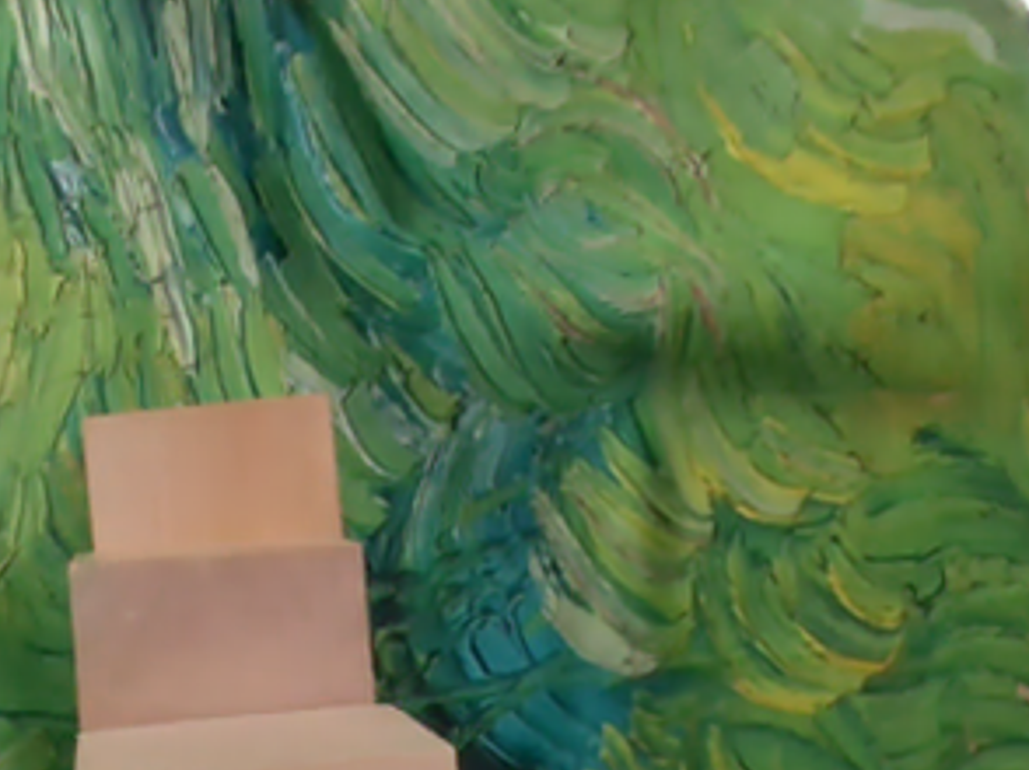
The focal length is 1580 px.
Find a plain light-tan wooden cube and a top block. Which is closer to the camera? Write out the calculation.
Plain light-tan wooden cube: at (215, 635), depth ≈ 29.9 cm
Top block: at (208, 474), depth ≈ 35.8 cm
Comparison: 29.9 < 35.8
Answer: plain light-tan wooden cube
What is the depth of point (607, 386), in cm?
42.2
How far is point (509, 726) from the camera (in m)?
0.423
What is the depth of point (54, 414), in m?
0.413
